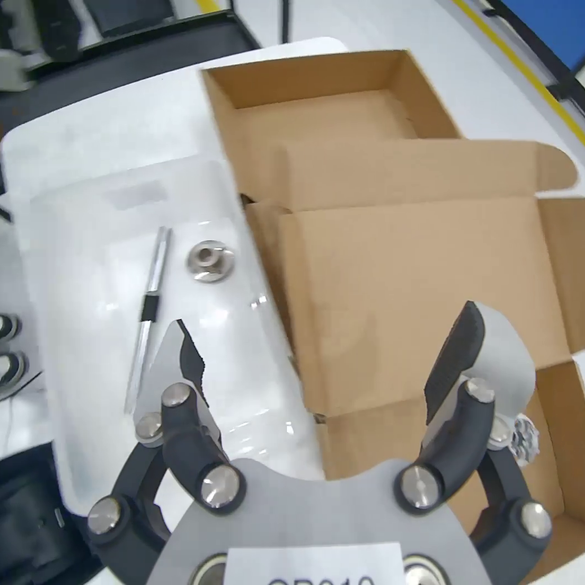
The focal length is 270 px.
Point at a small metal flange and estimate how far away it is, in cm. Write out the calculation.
Location: (210, 261)
Endpoints: (210, 240), (210, 282)
Span in pixels = 282 − 240 = 42 px
True span ≈ 5.2 cm
Distance from the camera = focal length × true span / span in pixels = 270 × 5.2 / 42 = 33.4 cm
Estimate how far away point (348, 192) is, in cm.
27.7
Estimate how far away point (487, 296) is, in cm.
29.0
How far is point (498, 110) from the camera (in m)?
1.335
